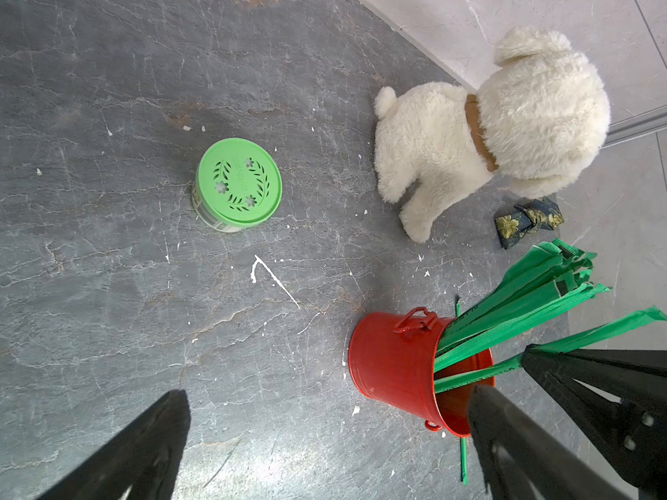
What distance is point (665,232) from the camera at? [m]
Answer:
0.641 meters from the camera.
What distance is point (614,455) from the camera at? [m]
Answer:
I'd say 0.186 meters.
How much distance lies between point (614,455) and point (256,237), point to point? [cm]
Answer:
Approximately 29.6 centimeters.
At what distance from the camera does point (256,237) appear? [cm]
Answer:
Looks like 28.6 centimeters.
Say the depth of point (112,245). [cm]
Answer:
It's roughly 22.2 centimeters from the lens.
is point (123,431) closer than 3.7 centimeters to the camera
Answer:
no
